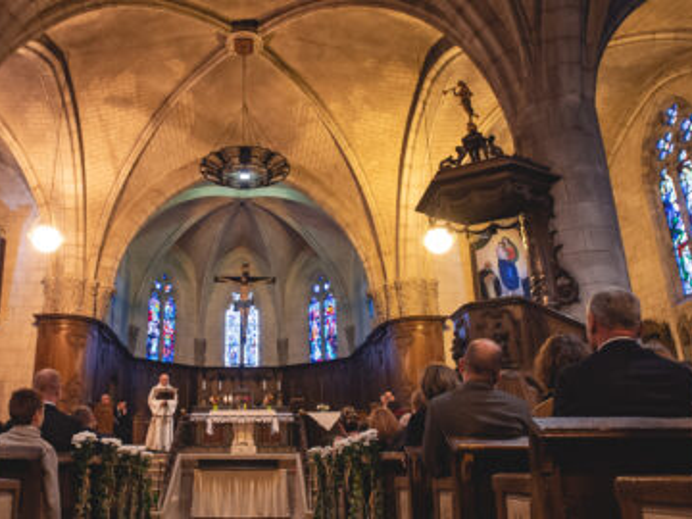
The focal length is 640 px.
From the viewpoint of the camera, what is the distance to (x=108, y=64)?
40.8ft

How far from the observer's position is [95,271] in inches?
573

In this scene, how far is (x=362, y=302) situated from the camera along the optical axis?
20.4 m

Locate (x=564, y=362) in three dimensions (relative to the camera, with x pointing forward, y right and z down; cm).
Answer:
(343, 107, 52)

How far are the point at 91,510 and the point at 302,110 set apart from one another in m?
11.4

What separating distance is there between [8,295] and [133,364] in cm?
561

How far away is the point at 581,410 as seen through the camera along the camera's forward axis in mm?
2750

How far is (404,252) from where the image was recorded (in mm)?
15356

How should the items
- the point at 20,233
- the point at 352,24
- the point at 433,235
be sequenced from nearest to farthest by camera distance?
the point at 433,235
the point at 352,24
the point at 20,233

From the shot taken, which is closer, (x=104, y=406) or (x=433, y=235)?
(x=433, y=235)

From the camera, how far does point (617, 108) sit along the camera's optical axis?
48.2 feet

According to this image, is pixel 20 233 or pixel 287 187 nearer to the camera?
pixel 20 233

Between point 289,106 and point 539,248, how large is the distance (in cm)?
874

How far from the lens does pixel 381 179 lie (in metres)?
15.4

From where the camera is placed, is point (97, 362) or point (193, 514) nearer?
point (193, 514)

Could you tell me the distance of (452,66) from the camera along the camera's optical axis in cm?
1285

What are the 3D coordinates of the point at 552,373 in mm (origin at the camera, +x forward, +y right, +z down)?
(3504, 1041, 590)

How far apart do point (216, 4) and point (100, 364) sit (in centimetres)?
922

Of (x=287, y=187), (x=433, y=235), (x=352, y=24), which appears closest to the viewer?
(x=433, y=235)

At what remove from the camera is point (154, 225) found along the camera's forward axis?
20.0 metres

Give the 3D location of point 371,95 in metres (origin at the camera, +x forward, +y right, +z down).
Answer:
(14.09, 0.51, -3.57)

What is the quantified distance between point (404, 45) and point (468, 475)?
11.1 m

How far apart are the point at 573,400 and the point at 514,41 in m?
6.51
